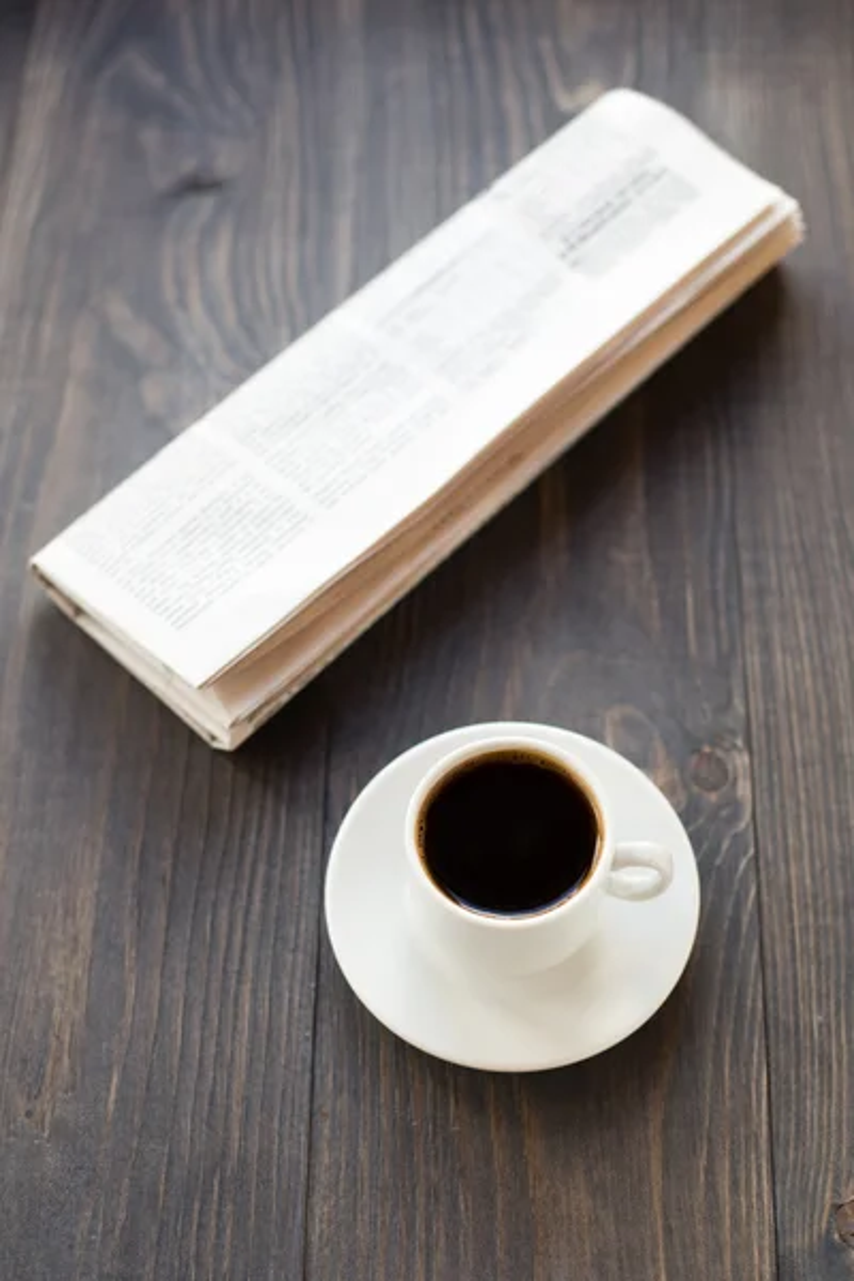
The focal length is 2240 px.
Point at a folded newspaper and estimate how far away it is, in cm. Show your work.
Position in the image: (410, 410)
Edge pixels: (116, 654), (724, 154)
Span in the image = √((724 - 116)² + (654 - 154)²) = 787 px
True span ≈ 30.9 cm
Depth = focal length × true span / span in the image = 2240 × 30.9 / 787 = 87.9 cm
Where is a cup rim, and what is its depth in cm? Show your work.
Position in the image: (494, 750)
Edge pixels: (406, 812), (611, 844)
Span in the image = √((611 - 406)² + (844 - 812)²) = 207 px
True span ≈ 6.9 cm
Depth = focal length × true span / span in the image = 2240 × 6.9 / 207 = 74.7 cm
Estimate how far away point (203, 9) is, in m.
1.02
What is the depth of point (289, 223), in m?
0.96
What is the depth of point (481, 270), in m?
0.91
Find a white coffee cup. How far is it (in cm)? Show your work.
Position in the image: (543, 923)
Edge pixels: (408, 904), (667, 850)
Span in the image = √((667 - 408)² + (904 - 850)²) = 265 px
True span ≈ 8.6 cm
Depth = focal length × true span / span in the image = 2240 × 8.6 / 265 = 72.7 cm
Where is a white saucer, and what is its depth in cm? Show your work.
Position in the image: (524, 1002)
Edge pixels: (327, 912), (690, 951)
Span in the image = √((690 - 327)² + (951 - 912)²) = 365 px
True span ≈ 12.5 cm
Depth = focal length × true span / span in the image = 2240 × 12.5 / 365 = 76.7 cm
